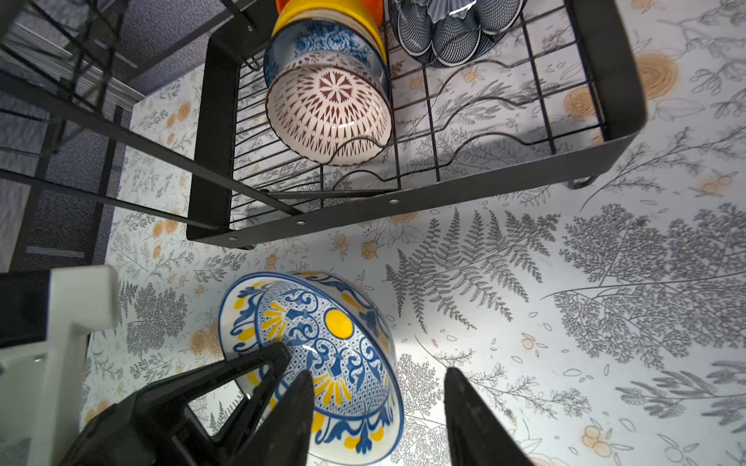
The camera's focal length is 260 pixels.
To point right at the yellow bowl at (361, 15), I need to shift 1.5 centimeters left and 14.5 centimeters up.
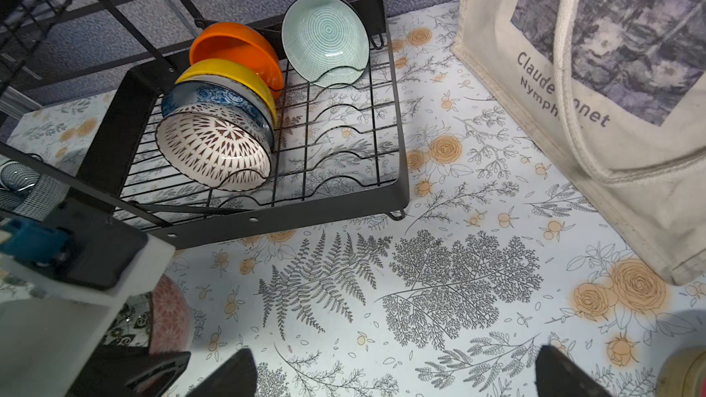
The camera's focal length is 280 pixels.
To point right at the pale green gridded bowl at (323, 28), I need to shift 9.8 centimeters left and 11.3 centimeters up.
